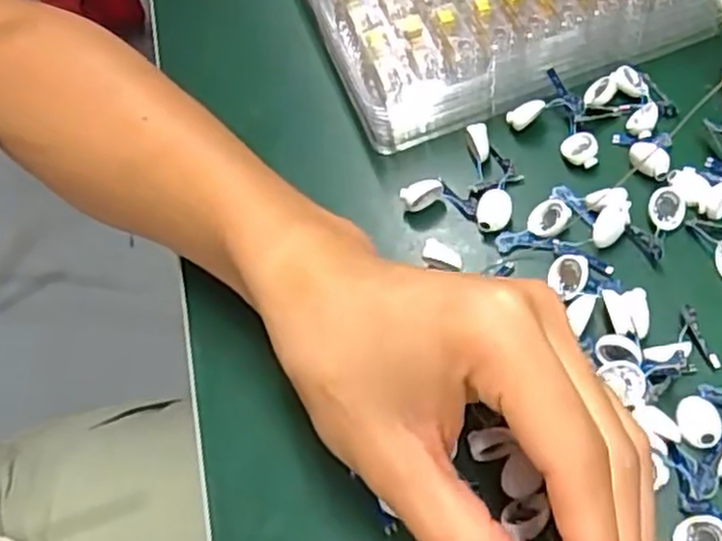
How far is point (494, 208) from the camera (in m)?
0.320
